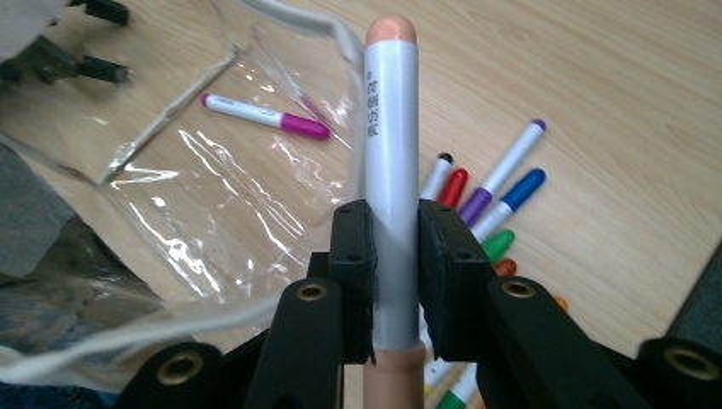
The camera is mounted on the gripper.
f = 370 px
Say the depth of the surface at (80, 321).
a) 742 millimeters
b) 353 millimeters
c) 1561 millimeters
b) 353 millimeters
Say the depth of the surface at (387, 302).
a) 169 millimeters
b) 30 millimeters
c) 94 millimeters
d) 53 millimeters
c) 94 millimeters
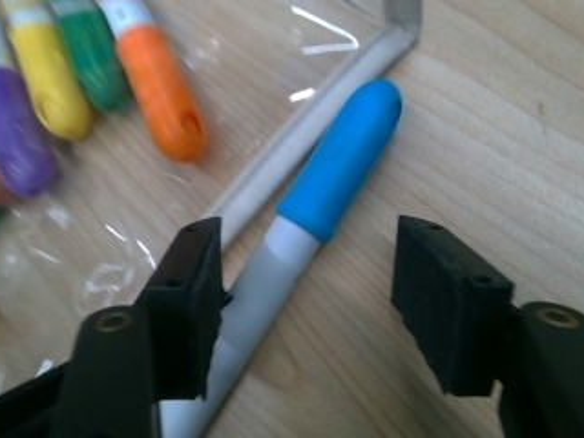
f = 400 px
Say the depth of the surface at (398, 187).
a) 229 millimeters
b) 117 millimeters
c) 448 millimeters
d) 877 millimeters
b) 117 millimeters
Say the depth of the surface at (281, 68).
a) 221 millimeters
b) 130 millimeters
c) 77 millimeters
b) 130 millimeters
